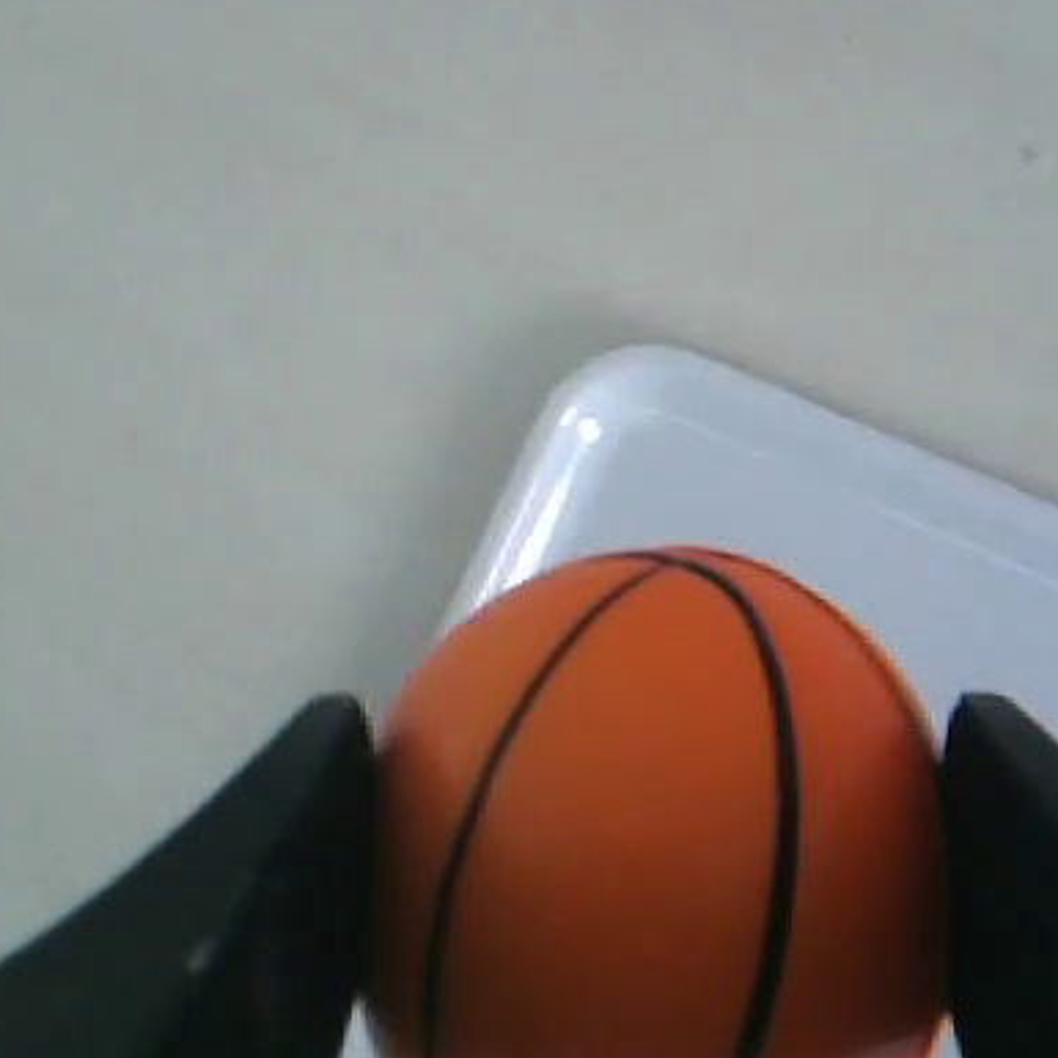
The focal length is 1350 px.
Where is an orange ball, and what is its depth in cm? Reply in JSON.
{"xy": [660, 869], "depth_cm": 9.5}
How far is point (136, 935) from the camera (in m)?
0.079
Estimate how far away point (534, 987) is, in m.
0.074
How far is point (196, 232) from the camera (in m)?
0.393
